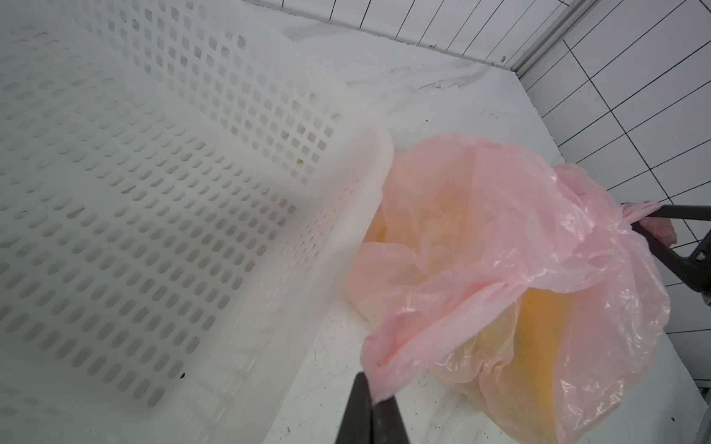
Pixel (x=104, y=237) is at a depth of 19.7 centimeters.
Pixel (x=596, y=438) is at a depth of 31.6 centimeters.
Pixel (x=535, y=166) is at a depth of 15.9 centimeters.
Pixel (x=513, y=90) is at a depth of 61.0 centimeters.
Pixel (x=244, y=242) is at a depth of 23.4 centimeters.
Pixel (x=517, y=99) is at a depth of 59.6 centimeters.
